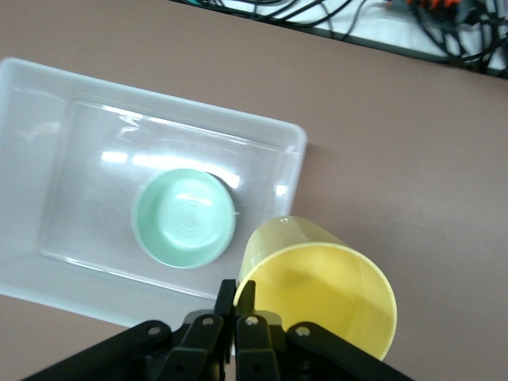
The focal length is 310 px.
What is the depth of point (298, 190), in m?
0.406
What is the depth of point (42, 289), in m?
0.338
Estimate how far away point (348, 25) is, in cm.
40.6
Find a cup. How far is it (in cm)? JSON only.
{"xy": [317, 295], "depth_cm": 20.3}
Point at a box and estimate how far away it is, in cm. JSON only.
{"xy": [48, 104], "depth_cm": 37.9}
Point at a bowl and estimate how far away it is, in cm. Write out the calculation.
Pixel: (185, 218)
Endpoints: (133, 208), (234, 228)
Apparent size = sqrt((234 - 133)^2 + (228 - 208)^2) = 103 px
True size ≈ 13.5 cm
Distance from the camera = focal length * true size / apparent size = 310 * 13.5 / 103 = 40.6 cm
